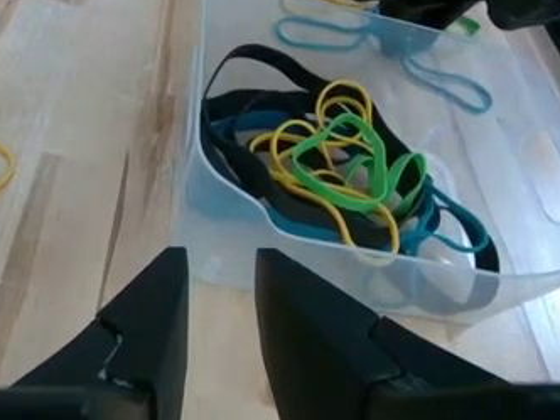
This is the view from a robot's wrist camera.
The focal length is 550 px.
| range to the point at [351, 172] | 12.3 inches |
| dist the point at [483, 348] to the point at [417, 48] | 9.8 inches |
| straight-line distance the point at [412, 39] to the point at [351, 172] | 7.8 inches |
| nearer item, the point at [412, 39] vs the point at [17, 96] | The point at [17, 96] |
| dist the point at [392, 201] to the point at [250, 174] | 3.0 inches |
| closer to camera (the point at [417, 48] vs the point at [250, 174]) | The point at [250, 174] |
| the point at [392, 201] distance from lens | 11.7 inches |
